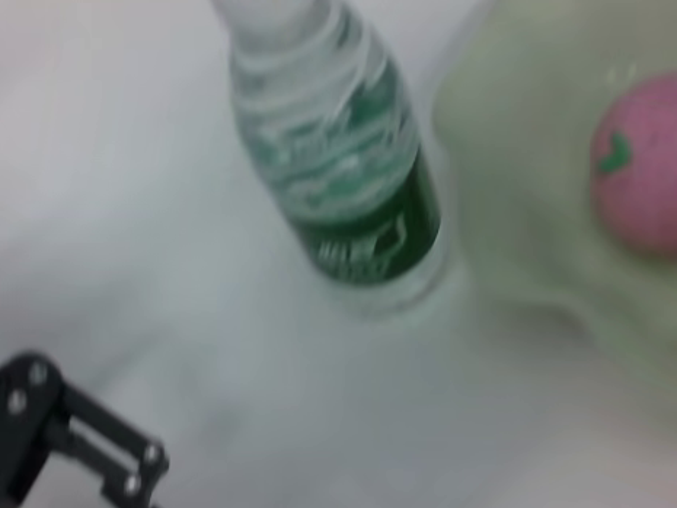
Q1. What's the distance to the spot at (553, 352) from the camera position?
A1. 34.9 cm.

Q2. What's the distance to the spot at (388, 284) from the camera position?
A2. 34.9 cm.

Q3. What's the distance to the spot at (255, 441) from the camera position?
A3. 36.3 cm.

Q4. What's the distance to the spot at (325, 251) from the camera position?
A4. 32.5 cm.

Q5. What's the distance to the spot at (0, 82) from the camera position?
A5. 50.0 cm.

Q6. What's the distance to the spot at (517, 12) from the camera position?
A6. 37.0 cm.

